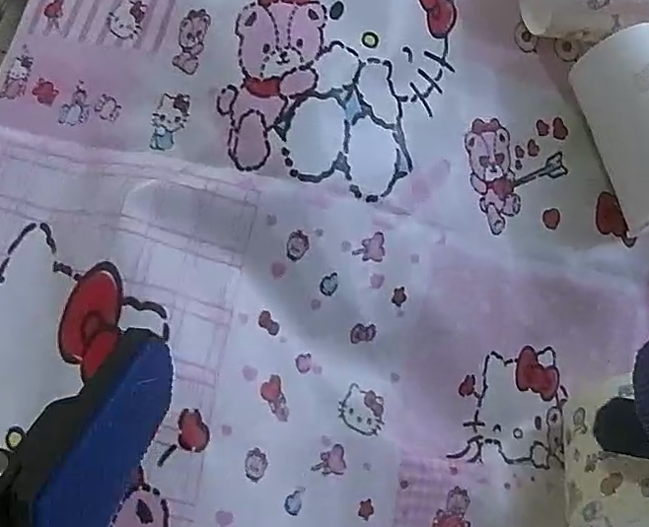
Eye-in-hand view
How far is the surface at (601, 100) from where the picture was taken? (Unit: centimetres) A rough figure will do. -> 24
Give the depth of the surface at (105, 458) relative to the camera. (Unit: centimetres) A rough figure will do. -> 9
Say the depth of the surface at (497, 321). (Unit: centimetres) A rough figure will do. -> 25
Give me the difference in range between the surface at (474, 180) and the surface at (233, 386), the first being farther. (Unit: centimetres) A rough figure will do. -> 5
